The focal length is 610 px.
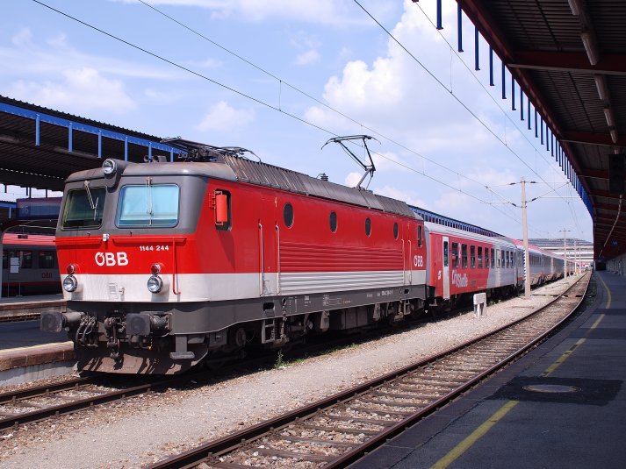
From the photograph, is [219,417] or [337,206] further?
[337,206]

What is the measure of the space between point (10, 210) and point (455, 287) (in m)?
19.7

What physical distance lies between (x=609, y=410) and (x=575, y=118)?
29.2 ft

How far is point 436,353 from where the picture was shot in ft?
44.2

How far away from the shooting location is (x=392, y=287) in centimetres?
1697

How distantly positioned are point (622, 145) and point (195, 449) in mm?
14070

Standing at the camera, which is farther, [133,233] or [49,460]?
[133,233]

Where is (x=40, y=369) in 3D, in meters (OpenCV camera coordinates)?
(-4.83, 2.40, 10.84)

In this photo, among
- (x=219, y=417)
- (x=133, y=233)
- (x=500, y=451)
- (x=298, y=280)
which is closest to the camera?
(x=500, y=451)

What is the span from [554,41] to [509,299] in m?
26.1

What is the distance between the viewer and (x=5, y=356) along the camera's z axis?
10.2 meters

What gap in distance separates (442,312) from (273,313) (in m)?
14.5

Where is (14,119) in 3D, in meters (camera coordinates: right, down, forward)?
(-6.96, -2.68, 14.24)

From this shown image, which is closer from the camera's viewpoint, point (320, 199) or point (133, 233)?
point (133, 233)

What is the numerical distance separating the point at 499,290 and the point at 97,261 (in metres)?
26.6

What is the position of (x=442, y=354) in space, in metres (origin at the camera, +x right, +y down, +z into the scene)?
(2.73, 2.52, 12.88)

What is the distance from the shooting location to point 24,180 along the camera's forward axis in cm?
2103

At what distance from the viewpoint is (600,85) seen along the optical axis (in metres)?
11.3

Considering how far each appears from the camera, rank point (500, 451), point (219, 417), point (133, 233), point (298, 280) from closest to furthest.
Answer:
point (500, 451) → point (219, 417) → point (133, 233) → point (298, 280)

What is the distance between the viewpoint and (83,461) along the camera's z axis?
6.39 m

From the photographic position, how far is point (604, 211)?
33196 millimetres

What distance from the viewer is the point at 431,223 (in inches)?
835

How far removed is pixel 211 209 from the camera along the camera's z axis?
32.0 ft
